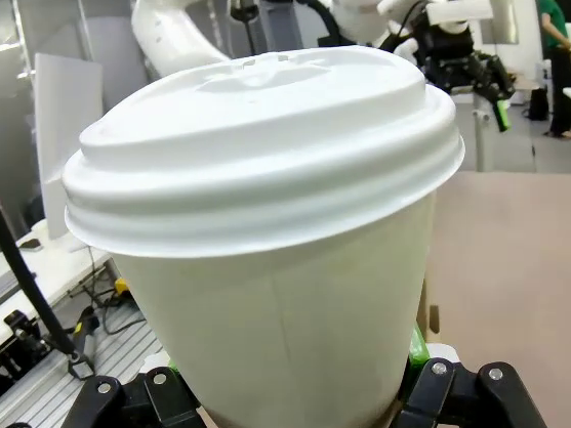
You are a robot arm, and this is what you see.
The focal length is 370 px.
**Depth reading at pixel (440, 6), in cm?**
I'd say 34cm.

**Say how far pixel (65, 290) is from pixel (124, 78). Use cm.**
It comes to 334cm.

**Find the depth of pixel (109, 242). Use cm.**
Its depth is about 6cm.

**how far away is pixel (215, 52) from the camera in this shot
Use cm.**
Estimated at 61cm.

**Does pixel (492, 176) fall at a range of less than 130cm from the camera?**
yes

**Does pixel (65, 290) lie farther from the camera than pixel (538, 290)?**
yes

